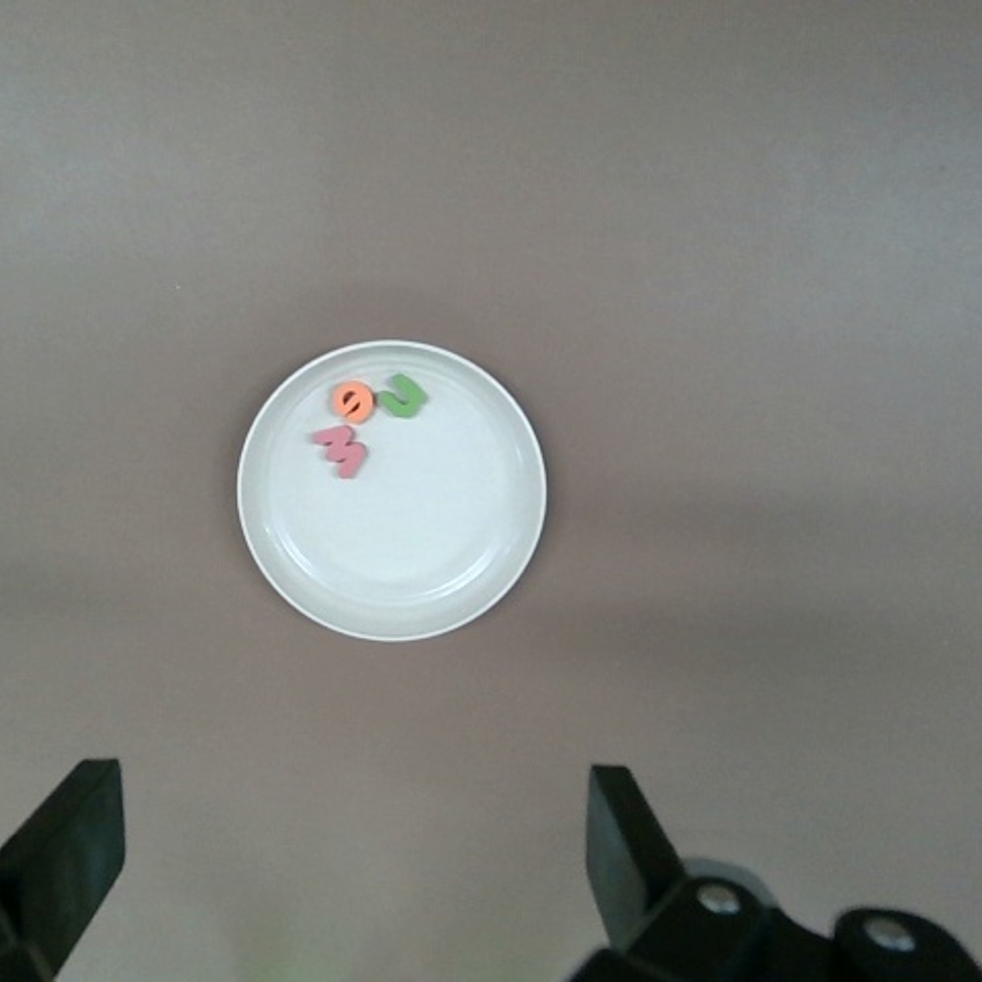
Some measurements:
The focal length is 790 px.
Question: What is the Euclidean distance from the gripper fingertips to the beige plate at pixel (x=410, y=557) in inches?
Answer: 14.9 in.

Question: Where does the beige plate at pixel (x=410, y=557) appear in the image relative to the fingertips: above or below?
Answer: Above.

